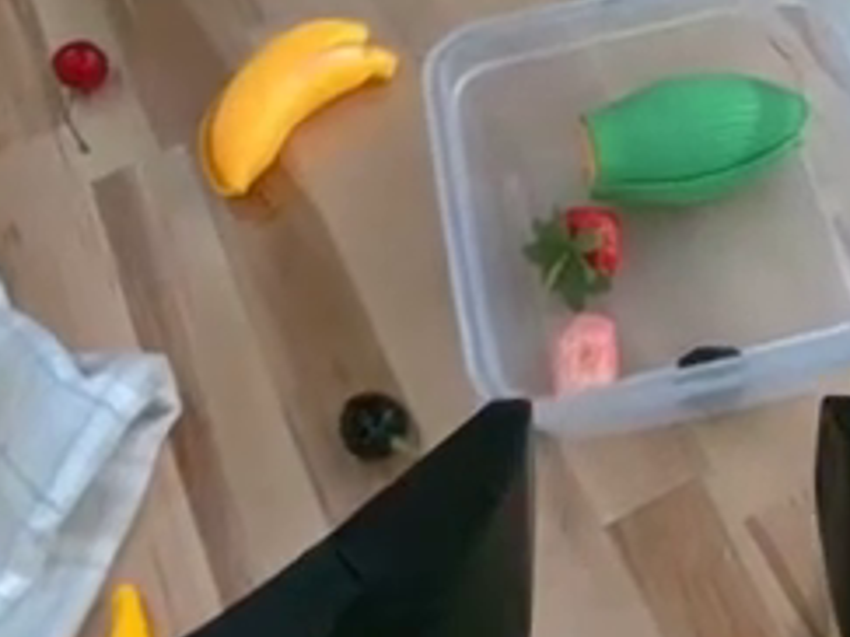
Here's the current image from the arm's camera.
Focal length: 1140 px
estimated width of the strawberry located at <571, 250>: 3.7 centimeters
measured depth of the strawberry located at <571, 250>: 42.5 centimeters
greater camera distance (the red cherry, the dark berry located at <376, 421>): the red cherry
